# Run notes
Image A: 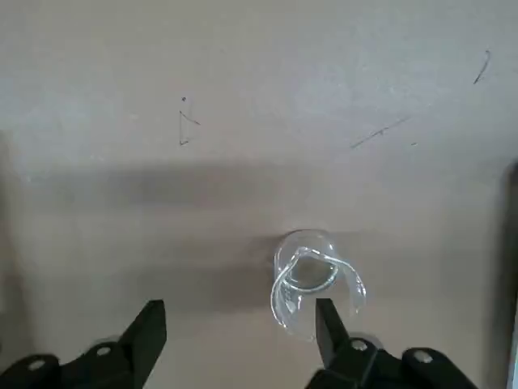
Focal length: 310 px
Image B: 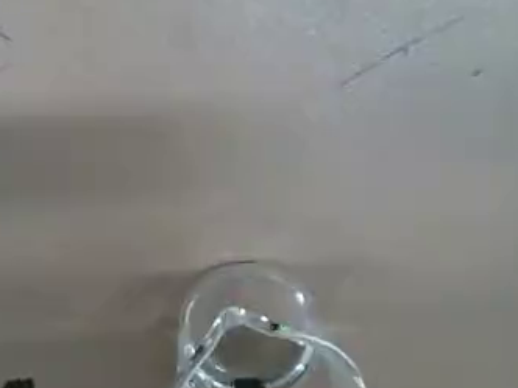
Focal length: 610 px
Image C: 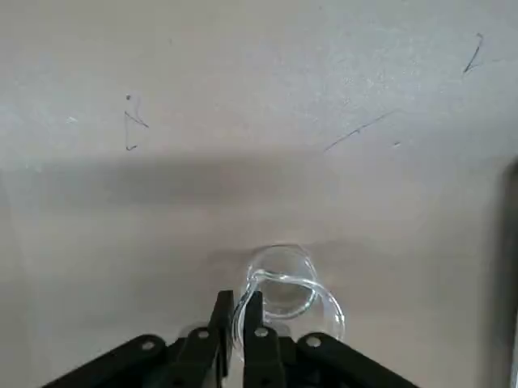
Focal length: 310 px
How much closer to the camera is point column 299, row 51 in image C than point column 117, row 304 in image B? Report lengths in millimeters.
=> 27
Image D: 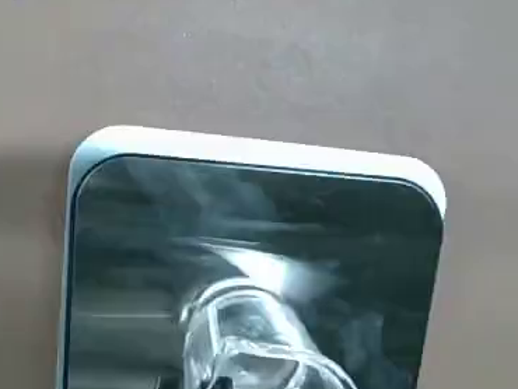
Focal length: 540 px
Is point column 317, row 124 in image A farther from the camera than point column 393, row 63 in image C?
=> Yes.
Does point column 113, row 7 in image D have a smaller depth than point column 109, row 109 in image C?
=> No.
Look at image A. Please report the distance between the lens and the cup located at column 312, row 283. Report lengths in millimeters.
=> 228
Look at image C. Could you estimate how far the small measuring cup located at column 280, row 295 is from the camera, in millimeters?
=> 198
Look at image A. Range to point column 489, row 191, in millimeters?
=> 211
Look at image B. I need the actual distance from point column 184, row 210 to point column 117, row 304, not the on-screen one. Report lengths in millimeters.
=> 40
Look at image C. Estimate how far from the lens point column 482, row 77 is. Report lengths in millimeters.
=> 172
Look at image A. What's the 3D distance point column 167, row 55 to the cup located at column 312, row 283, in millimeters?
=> 186
